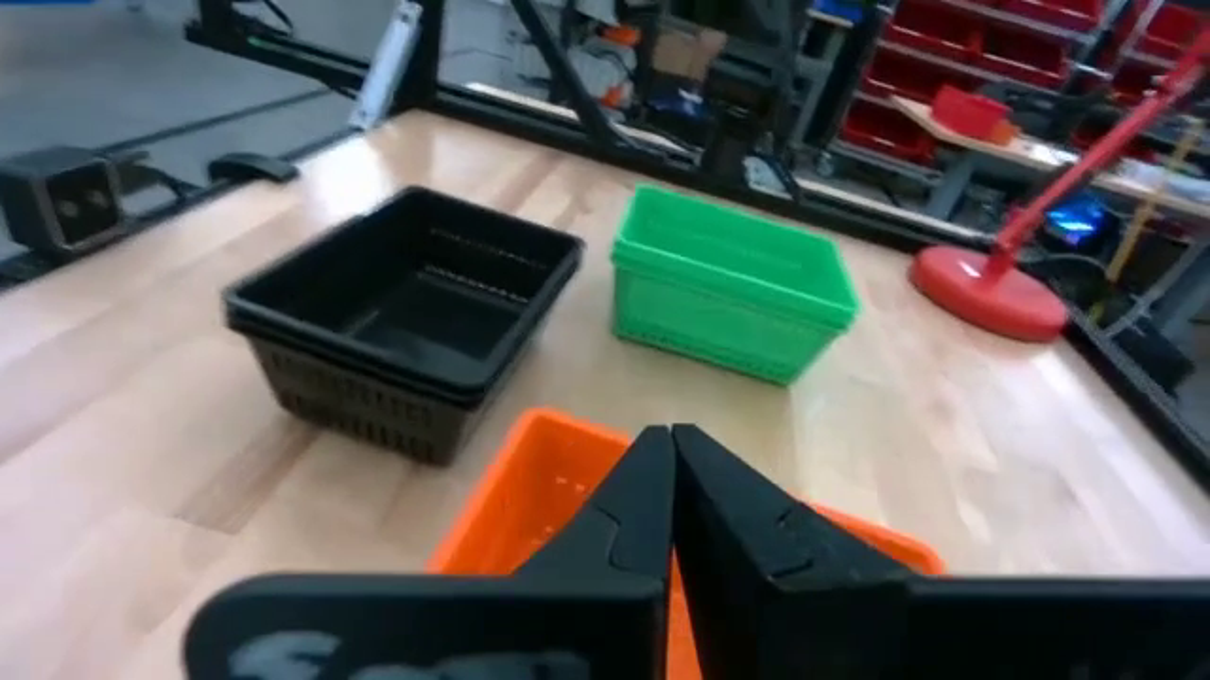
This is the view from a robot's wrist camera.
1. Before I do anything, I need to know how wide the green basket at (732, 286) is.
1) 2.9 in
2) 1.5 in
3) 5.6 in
3
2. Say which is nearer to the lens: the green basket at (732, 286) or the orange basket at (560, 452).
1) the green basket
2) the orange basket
2
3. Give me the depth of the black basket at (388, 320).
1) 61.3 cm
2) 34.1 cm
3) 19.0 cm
2
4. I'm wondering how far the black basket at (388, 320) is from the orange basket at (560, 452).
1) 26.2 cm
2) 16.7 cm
2
